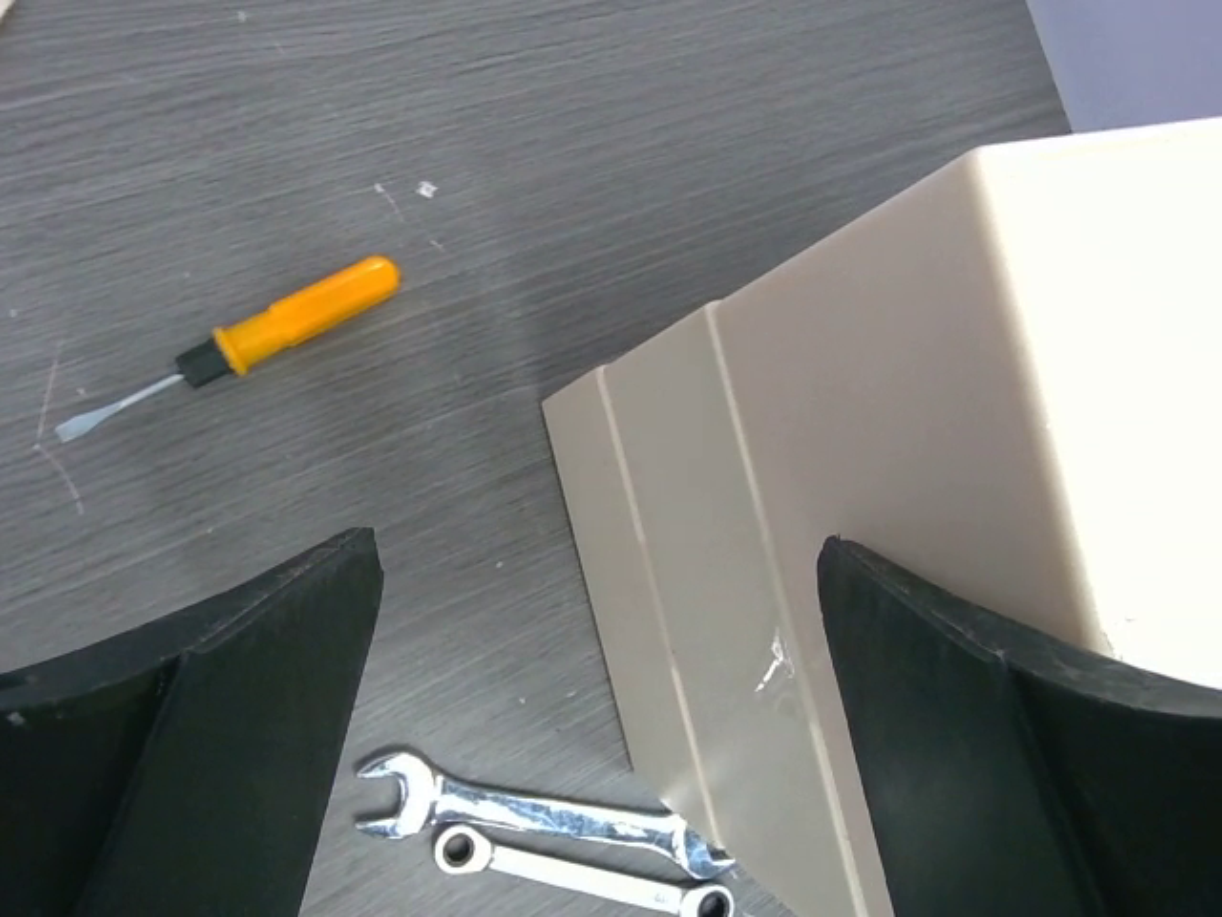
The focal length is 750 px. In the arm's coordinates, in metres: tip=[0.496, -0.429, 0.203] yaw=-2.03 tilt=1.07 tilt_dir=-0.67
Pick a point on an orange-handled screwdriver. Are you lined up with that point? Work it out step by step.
Orange-handled screwdriver: at (268, 335)
Where the gripper would land, going straight down: (454, 559)
Gap right in the image ≈ -0.076 m
Gap up in the image ≈ 0.082 m
Image right, in the arm's axes = (cos(yaw), sin(yaw)) = (cos(-2.03), sin(-2.03)) = (-0.443, -0.896)
Image up, in the arm's axes = (-sin(yaw), cos(yaw)) = (0.896, -0.443)
Move = gap right × image right + gap up × image up = -0.076 × (-0.443, -0.896) + 0.082 × (0.896, -0.443) = (0.107, 0.032) m
Target = tip + move = (0.496, -0.429) + (0.107, 0.032) = (0.603, -0.397) m
Distance to move = √(0.107² + 0.032²) = 0.112 m
Lined up (within 0.02 m)? 0.112 ≥ 0.02, so no
